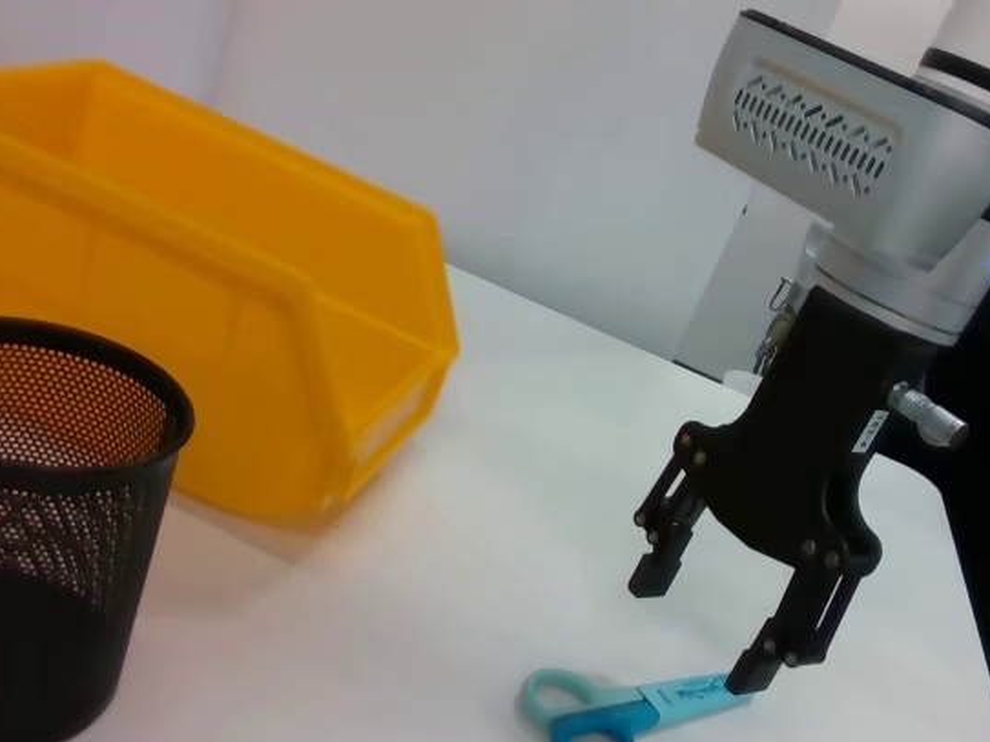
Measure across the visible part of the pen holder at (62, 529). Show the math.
True size ≈ 12.0 cm
Edges: (92, 334), (92, 722)
Apparent size = 722 - 334 = 388 px
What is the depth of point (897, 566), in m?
0.68
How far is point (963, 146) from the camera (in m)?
0.31
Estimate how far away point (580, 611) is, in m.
0.51
